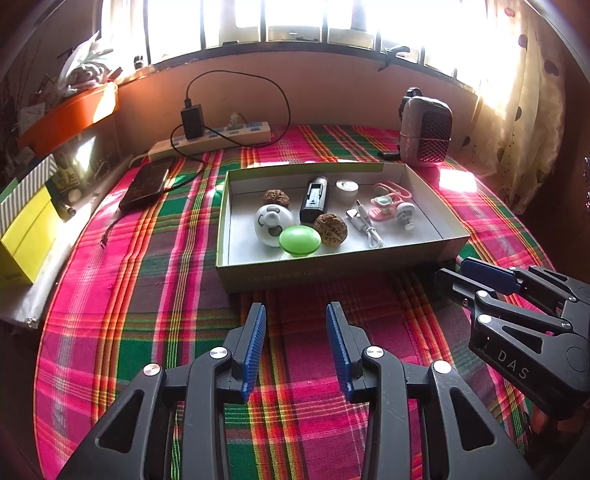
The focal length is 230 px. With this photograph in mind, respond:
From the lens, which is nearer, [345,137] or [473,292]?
[473,292]

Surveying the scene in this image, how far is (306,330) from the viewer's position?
0.528ft

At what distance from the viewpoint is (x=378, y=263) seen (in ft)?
0.594

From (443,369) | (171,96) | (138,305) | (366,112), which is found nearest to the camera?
(443,369)

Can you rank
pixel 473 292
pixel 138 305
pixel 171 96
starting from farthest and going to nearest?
1. pixel 171 96
2. pixel 138 305
3. pixel 473 292

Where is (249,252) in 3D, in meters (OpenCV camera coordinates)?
(-0.043, 0.001, 0.209)

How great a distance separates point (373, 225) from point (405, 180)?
0.357ft

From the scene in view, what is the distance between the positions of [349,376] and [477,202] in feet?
1.308

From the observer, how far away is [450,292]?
0.434 ft

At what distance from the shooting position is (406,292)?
18.2 centimetres

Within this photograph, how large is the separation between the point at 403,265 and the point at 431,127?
0.274 m

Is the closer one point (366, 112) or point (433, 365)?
point (433, 365)

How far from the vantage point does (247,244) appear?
216 millimetres

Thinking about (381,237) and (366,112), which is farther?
(366,112)

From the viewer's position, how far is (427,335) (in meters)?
0.153

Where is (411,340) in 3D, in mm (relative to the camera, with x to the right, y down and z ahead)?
(91, 70, 152)

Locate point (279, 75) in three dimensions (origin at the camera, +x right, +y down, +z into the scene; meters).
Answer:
(-0.036, -0.401, 0.406)

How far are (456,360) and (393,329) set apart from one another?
0.065 metres

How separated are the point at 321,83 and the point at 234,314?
1.735ft

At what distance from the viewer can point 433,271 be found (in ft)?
0.642

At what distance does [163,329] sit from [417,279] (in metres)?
0.228

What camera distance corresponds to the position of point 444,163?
15.78 inches

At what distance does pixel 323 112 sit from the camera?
1.595 feet
